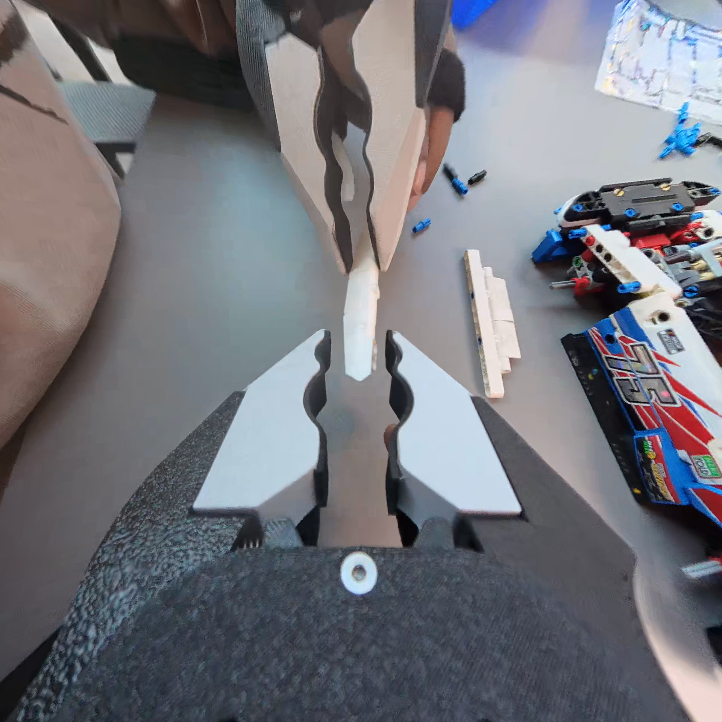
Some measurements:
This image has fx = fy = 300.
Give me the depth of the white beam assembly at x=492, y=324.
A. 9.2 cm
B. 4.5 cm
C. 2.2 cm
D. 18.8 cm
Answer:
D. 18.8 cm
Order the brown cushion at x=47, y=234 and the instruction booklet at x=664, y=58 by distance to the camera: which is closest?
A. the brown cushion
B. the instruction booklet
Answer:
A. the brown cushion
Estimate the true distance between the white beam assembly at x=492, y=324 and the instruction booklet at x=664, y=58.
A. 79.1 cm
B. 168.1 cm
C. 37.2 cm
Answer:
C. 37.2 cm
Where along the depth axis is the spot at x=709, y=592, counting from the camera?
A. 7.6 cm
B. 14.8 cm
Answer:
B. 14.8 cm
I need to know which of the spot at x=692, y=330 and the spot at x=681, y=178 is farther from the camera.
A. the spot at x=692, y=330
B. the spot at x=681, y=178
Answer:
B. the spot at x=681, y=178
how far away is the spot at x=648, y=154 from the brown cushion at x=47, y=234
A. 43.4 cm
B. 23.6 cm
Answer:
A. 43.4 cm
